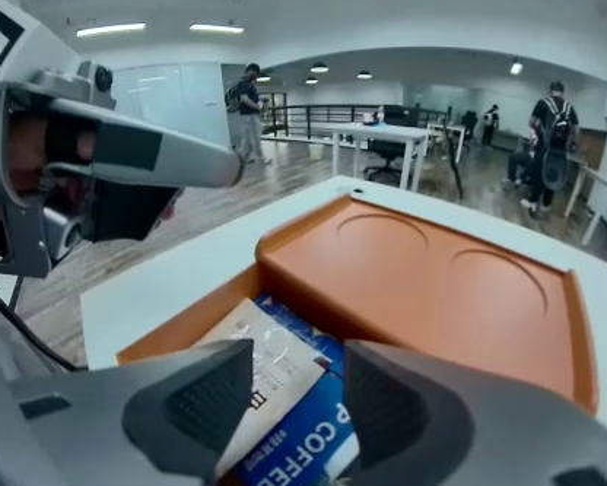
From where the picture was taken, the pale packet at (267,356) is about 0.14 meters away.
The real-world distance between the pale packet at (267,356) and the surface at (400,161) is approximately 3.57 meters.
The camera is separated from the surface at (175,183) by 0.10 meters.
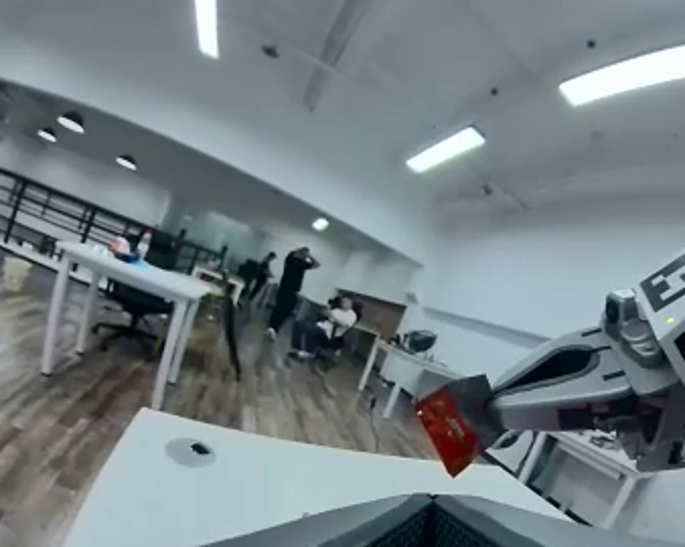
From where the picture was taken, the red packet at (444,430) is about 0.18 meters away.
The real-world distance between the surface at (146,385) and the red packet at (444,430) is approximately 2.32 meters.
The camera is separated from the surface at (146,385) by 1.93 meters.
